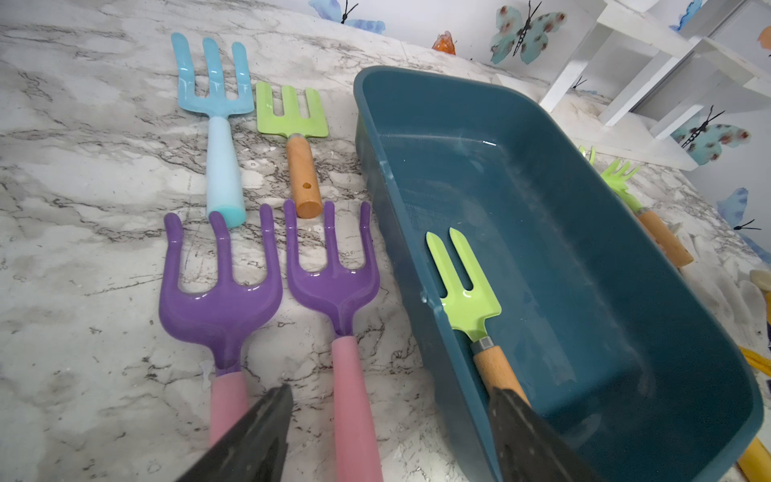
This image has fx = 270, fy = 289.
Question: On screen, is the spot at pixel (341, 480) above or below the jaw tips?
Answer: Below

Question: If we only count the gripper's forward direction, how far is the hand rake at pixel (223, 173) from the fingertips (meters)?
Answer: 0.145 meters

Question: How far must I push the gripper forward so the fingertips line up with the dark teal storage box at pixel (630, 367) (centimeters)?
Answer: 11.1 centimeters

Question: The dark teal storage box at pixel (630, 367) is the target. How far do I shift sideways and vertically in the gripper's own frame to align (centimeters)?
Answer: 22.1 centimeters right; 11.7 centimeters down

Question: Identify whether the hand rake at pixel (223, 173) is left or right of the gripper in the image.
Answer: Left

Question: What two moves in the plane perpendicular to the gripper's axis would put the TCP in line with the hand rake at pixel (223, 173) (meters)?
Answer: 0.127 meters left; 0.041 meters up

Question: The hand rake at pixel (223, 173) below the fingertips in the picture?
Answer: No

